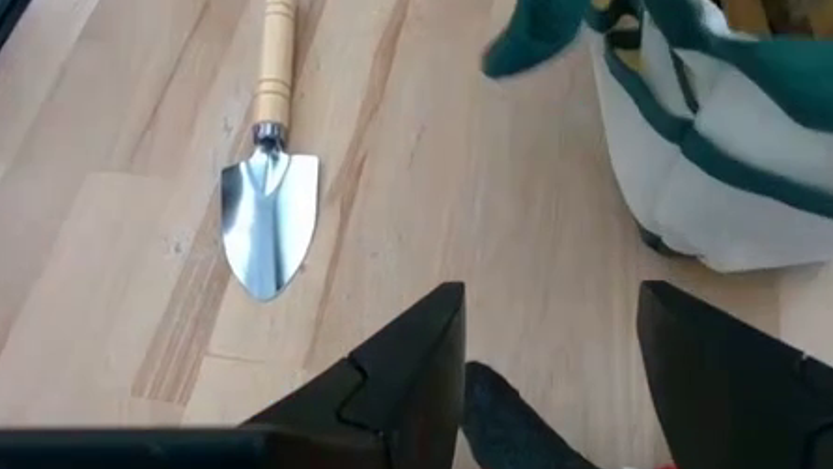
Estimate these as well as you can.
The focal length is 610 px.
If I rotate the picture 270 degrees clockwise, is the gripper above or below the wooden-handled trowel? Answer: above
Would shifting the gripper slightly leftward, as seen by the camera, bring it nearer to the wooden handle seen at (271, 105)? Answer: yes
